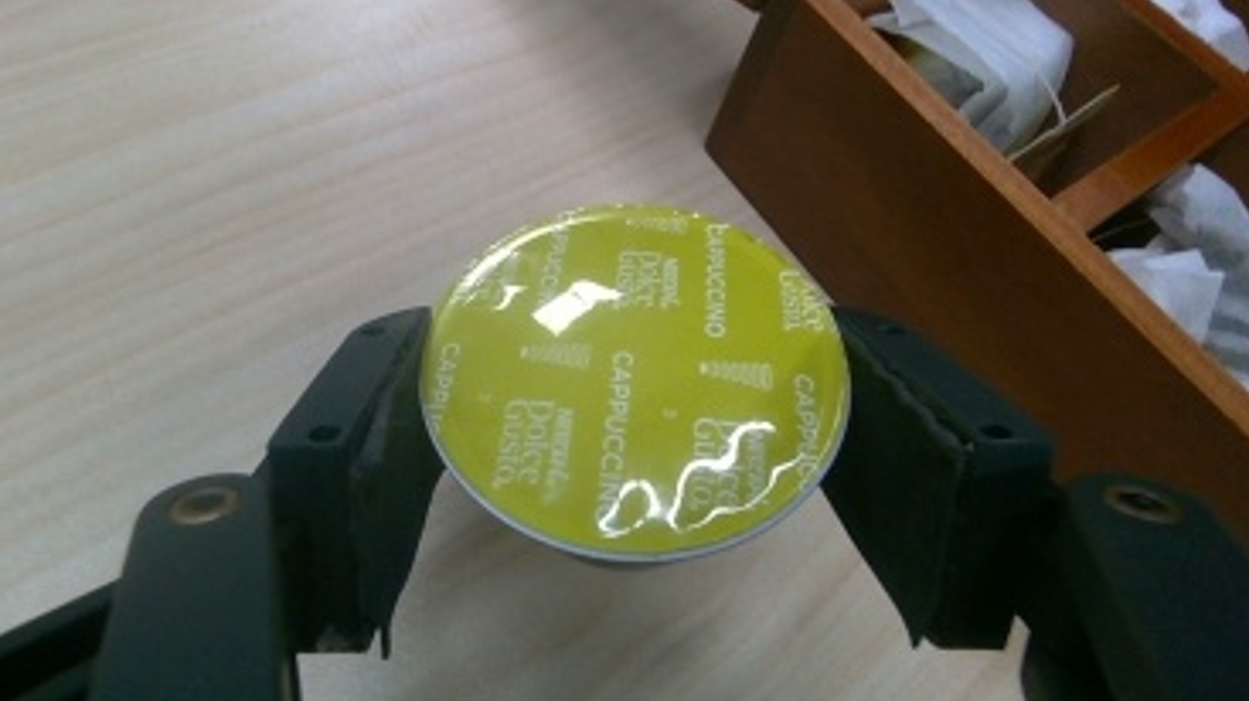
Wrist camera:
### To hold on to the part of the wooden compartment box seen at (944, 239) with a single half-width crop, which side should I cut away, right or left?
(A) left (B) right
A

### To hold on to the part of the wooden compartment box seen at (944, 239) with a single half-width crop, which side should I cut away, right or left?
(A) left (B) right
A

